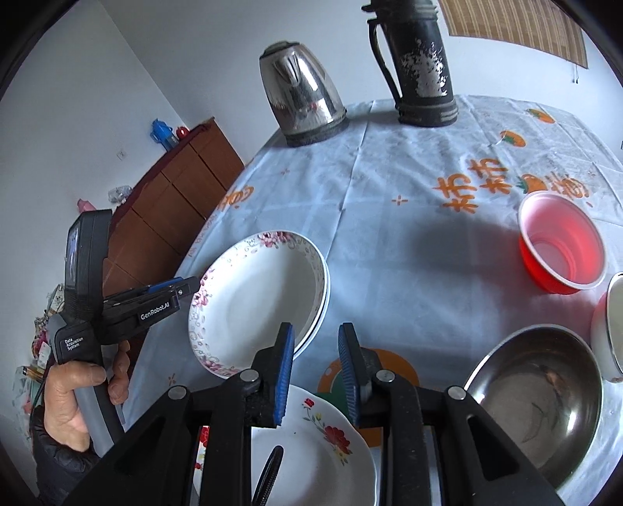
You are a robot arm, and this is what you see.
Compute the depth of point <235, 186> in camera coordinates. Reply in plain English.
The distance from the camera to point <235, 186> is 19.3 in.
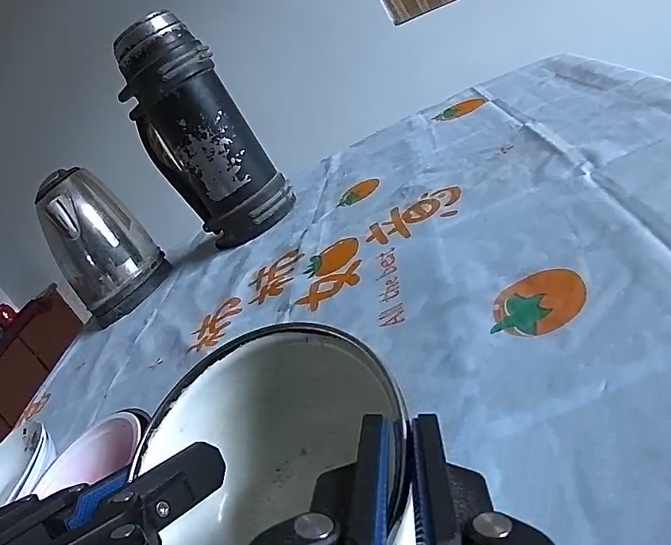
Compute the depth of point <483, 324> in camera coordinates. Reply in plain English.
The distance from the camera to point <483, 324> is 10.0 in.
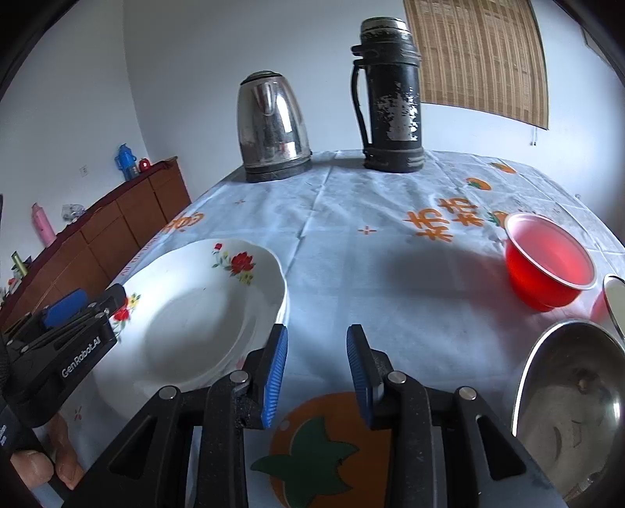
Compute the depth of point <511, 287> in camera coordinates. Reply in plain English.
The distance from the camera to point <511, 287> is 6.8 in.
